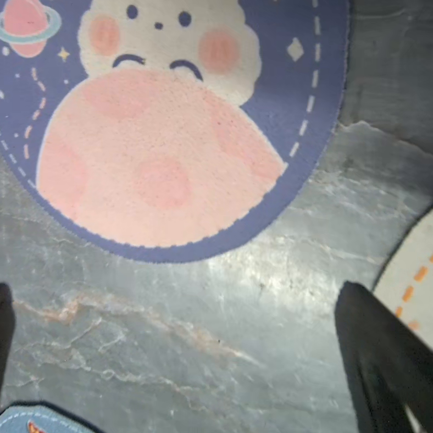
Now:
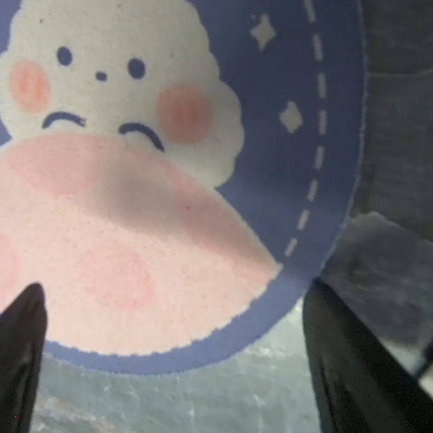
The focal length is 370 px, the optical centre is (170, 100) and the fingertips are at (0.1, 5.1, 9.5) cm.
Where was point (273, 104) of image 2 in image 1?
[283, 40]
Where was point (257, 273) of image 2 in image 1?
[269, 171]
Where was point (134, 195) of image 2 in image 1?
[179, 116]
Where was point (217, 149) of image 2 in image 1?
[242, 76]
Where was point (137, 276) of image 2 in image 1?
[178, 180]
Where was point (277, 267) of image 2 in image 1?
[283, 166]
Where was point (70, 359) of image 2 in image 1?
[122, 254]
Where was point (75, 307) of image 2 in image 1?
[129, 209]
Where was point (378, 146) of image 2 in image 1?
[364, 71]
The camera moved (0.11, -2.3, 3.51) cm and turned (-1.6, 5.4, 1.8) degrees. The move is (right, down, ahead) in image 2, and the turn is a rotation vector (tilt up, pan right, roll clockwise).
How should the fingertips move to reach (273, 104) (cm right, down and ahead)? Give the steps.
Match in image 1: (283, 40)
Lens distortion: small
Without the rotation = (283, 40) rotated by (1.6, -5.4, -1.8) degrees = (244, 28)
Shift in y = 28 - 104 = -76 px
Pixels from centre = 28 - 100 = -72 px
Depth = (focal length * move down - pixels from centre * move ahead) / shift = (370 * (-2.3) - (-72) * 3.51) / (-76) = (-851 - (-252.72)) / (-76) = -598.28 / (-76) = 7.9 cm
Right of the camera = (x - centre x) * depth / focal length = (273 - 170) * 7.9 / 370 = 2.2 cm
Down from the camera = (y - centre y) * depth / focal length = (104 - 100) * 7.9 / 370 = 0.1 cm
From the fingertips = (right, down, depth) - fingertips = (2.2, 0.1, 7.9) - (0.1, 5.1, 9.5) = (2.1, -5.0, -1.6) cm
Would closing now pinch that exact spot? no
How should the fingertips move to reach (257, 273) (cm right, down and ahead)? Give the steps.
Match in image 1: (269, 171)
Lens distortion: small
Without the rotation = (269, 171) rotated by (1.6, -5.4, -1.8) degrees = (234, 156)
Shift in y = 156 - 273 = -117 px
Pixels from centre = 156 - 100 = 56 px
Depth = (focal length * move down - pixels from centre * move ahead) / shift = (370 * (-2.3) - 56 * 3.51) / (-117) = (-851 - 196.56) / (-117) = -1047.56 / (-117) = 9.0 cm
Right of the camera ~ 2.1 cm
Down from the camera ~ 3.9 cm
From the fingertips = (right, down, depth) - fingertips = (2.1, 3.9, 9.0) - (0.1, 5.1, 9.5) = (2.0, -1.2, -0.5) cm
Would closing now pinch that exact spot? maybe
